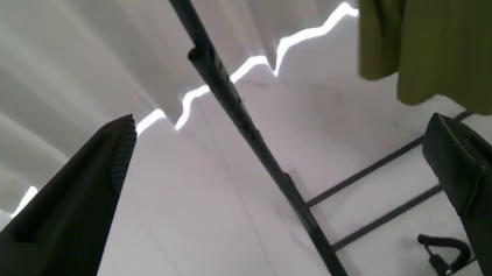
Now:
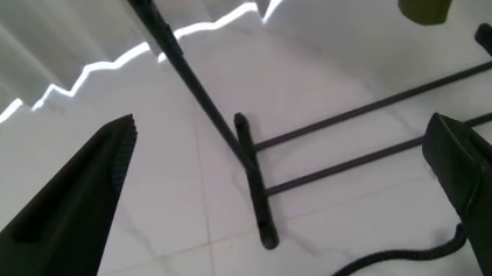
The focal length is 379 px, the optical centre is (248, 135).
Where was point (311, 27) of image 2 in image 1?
[325, 72]
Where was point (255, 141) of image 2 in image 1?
[305, 198]
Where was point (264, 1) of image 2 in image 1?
[272, 53]
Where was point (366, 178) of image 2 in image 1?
[424, 217]
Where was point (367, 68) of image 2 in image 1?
[392, 107]
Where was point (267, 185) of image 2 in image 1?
[331, 240]
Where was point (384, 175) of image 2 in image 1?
[439, 211]
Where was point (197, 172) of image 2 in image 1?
[254, 238]
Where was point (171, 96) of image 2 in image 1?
[202, 161]
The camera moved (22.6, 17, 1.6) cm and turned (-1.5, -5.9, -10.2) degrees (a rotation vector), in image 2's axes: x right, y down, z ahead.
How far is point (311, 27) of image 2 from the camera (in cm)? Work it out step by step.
Match in image 1: (325, 72)
Lens distortion: small
With the camera's turn undone = (325, 72) rotated by (1.5, 5.9, 10.2) degrees = (378, 79)
Shift in x = 378 - 311 = 67 px
Pixels from centre = 378 - 248 = 130 px
Depth = (focal length × move right - pixels from centre × move ahead) / shift = (379 × 22.6 - 130 × 1.6) / 67 = (8565.4 - 208) / 67 = 8357.4 / 67 = 124.7 cm
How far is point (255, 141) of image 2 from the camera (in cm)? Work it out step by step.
Match in image 1: (305, 198)
Lens distortion: small
With the camera's turn undone = (305, 198) rotated by (1.5, 5.9, 10.2) degrees = (334, 202)
Shift in x = 334 - 255 = 79 px
Pixels from centre = 334 - 248 = 86 px
Depth = (focal length × move right - pixels from centre × move ahead) / shift = (379 × 22.6 - 86 × 1.6) / 79 = (8565.4 - 137.6) / 79 = 8427.8 / 79 = 106.7 cm
